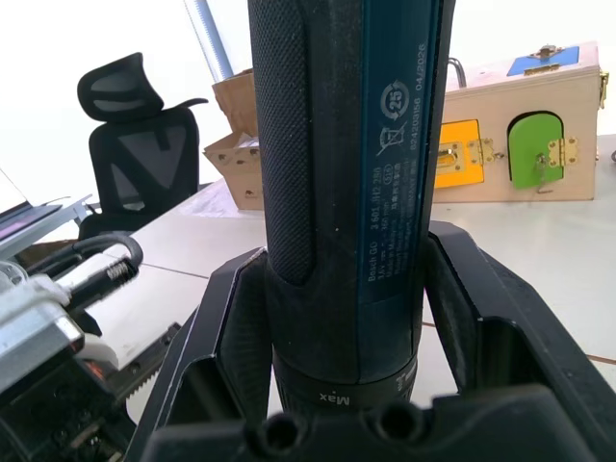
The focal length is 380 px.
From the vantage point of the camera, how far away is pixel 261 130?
0.069 m

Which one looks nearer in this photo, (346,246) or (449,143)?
(346,246)

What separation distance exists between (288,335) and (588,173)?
407 millimetres

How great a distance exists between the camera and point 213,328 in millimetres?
66

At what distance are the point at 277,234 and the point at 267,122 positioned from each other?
2.1cm

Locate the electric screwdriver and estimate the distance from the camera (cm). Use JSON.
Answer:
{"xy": [351, 184], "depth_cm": 6.4}

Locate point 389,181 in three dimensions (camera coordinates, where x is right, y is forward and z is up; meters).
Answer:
(0.013, 0.064, 0.009)

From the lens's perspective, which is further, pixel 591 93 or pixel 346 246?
pixel 591 93

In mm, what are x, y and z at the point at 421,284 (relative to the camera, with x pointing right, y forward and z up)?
(24, 80, -11)

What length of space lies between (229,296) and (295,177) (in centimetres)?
2.7

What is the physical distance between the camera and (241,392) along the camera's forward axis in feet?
0.215

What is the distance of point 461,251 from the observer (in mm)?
72

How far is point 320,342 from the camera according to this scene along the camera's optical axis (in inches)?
3.07

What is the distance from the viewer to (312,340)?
0.257ft

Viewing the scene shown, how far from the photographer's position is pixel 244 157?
547mm

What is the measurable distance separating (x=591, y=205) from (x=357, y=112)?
44.8 centimetres

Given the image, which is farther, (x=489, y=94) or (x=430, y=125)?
(x=489, y=94)

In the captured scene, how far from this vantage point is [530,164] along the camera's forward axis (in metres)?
0.366
